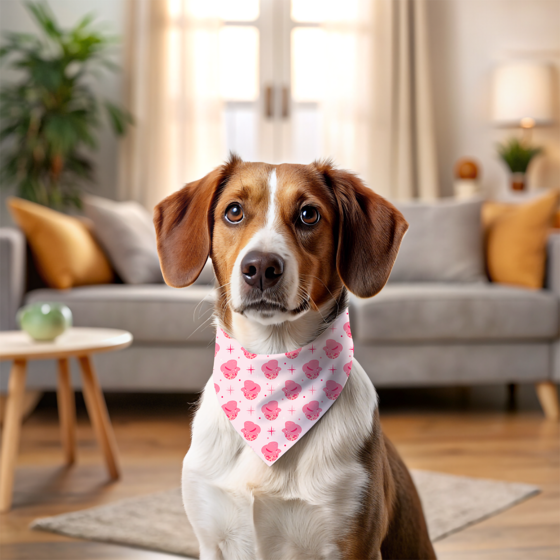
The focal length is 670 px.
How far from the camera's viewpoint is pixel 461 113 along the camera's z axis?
5168 mm

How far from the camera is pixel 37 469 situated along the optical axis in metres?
2.37

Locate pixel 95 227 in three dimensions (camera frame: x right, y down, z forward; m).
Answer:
(-0.92, -0.26, 3.34)

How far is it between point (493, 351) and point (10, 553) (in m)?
2.12

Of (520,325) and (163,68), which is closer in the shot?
(520,325)

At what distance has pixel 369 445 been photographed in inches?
39.4

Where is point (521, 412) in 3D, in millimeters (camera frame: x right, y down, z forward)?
(1132, 621, 3158)

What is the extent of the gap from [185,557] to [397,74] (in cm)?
406

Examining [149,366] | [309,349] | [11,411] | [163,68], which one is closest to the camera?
[309,349]

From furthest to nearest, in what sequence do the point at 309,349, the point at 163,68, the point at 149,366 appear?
1. the point at 163,68
2. the point at 149,366
3. the point at 309,349

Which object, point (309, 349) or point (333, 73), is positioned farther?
point (333, 73)

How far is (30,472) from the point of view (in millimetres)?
2330

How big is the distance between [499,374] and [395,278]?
0.76 meters

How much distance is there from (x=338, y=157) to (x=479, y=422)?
2.54 meters

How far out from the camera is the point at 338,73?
489 cm

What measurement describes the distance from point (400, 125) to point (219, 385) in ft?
13.8

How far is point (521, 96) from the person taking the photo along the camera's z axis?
4586 millimetres

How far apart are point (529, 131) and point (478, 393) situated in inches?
95.1

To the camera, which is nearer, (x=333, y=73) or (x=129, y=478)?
(x=129, y=478)

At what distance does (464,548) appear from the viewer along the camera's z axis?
1.79 m

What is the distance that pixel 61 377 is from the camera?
2.41 meters

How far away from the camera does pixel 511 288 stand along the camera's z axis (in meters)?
3.18

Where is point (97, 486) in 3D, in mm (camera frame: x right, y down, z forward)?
(-600, 679, 2211)
